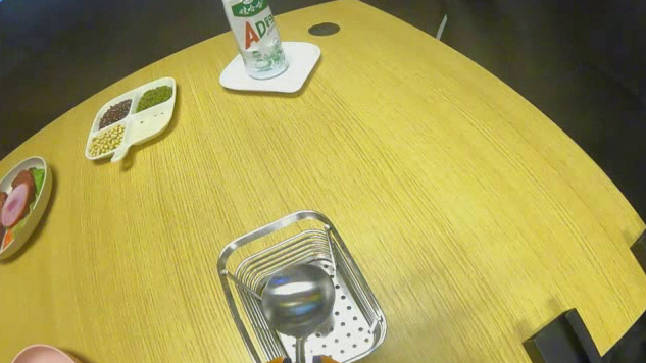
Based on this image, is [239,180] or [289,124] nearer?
[239,180]

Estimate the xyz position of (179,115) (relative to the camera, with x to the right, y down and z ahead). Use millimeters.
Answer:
(-199, -113, 435)

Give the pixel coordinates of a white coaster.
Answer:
(297, 69)

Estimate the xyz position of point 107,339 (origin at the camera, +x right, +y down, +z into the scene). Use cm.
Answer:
(-20.3, 16.1, 23.2)

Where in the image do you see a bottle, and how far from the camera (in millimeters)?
(252, 24), 374 millimeters

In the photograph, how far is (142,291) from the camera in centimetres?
26.2

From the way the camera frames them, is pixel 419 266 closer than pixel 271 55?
Yes

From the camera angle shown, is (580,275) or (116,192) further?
(116,192)

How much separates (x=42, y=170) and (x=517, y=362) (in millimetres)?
637

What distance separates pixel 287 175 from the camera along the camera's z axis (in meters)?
0.325

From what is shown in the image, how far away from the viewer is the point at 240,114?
1.342 feet

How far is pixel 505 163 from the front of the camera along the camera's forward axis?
29.3 centimetres

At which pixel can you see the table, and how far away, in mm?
(458, 188), 283 mm

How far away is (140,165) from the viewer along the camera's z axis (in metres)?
0.381

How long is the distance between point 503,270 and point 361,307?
11.7 cm

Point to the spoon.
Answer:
(297, 300)

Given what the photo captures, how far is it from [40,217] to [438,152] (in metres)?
0.513

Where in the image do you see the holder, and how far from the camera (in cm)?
[255,258], 26.7 cm

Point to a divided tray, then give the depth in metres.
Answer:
(131, 118), 0.426 metres

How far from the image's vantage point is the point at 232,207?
0.310m

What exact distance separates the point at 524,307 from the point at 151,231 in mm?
350

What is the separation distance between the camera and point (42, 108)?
0.492 metres

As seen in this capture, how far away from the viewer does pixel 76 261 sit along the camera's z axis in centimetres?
29.8
